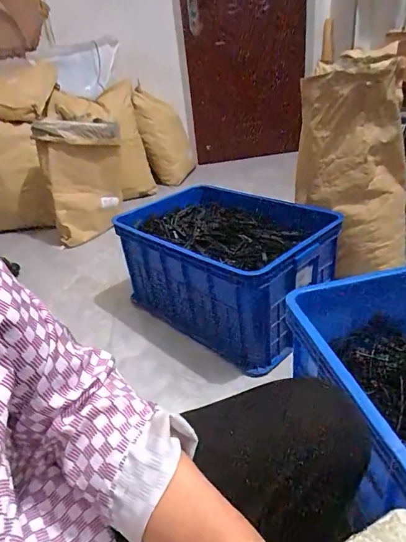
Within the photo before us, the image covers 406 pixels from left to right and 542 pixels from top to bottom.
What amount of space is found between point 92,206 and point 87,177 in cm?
14.9

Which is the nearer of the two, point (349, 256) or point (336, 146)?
point (336, 146)

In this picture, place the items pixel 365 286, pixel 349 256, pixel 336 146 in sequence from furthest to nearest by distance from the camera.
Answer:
pixel 349 256 → pixel 336 146 → pixel 365 286

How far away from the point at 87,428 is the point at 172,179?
1806mm

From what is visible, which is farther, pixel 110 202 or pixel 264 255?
pixel 110 202

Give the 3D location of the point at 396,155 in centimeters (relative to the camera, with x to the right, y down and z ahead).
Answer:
(51.2, -30.6, 100.5)

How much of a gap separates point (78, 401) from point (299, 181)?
110.6cm

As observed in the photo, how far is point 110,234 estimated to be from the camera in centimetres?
160.2

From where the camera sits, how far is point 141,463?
27.8 centimetres

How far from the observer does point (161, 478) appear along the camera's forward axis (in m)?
0.271

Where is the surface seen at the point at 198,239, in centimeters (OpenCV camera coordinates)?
(-1.4, -9.1, 110.4)

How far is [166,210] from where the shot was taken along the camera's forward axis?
3.885 ft

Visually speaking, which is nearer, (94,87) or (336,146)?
(336,146)

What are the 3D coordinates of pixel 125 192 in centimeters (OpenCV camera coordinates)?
(-41.2, -41.9, 202.4)

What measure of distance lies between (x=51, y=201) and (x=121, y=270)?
43.4cm

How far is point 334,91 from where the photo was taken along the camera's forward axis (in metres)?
0.944

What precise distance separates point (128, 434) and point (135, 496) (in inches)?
1.69

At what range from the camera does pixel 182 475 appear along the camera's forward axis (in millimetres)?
283

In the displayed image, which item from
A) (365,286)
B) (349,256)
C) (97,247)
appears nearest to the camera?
(365,286)

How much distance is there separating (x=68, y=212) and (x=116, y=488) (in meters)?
1.446

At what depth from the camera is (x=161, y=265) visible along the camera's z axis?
1.043 meters

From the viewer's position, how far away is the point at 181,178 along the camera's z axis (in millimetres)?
1995

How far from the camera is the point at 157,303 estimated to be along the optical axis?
1121mm
